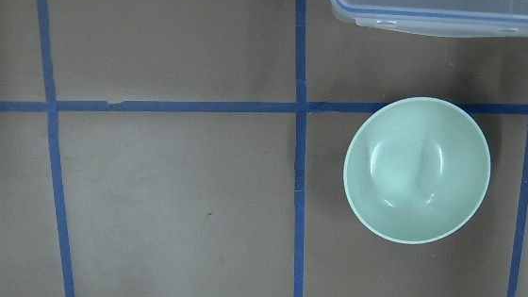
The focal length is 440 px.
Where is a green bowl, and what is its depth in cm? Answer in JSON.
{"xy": [418, 157], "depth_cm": 44.9}
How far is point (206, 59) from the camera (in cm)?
42.4
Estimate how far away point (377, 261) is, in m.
0.474
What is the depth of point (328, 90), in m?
0.435
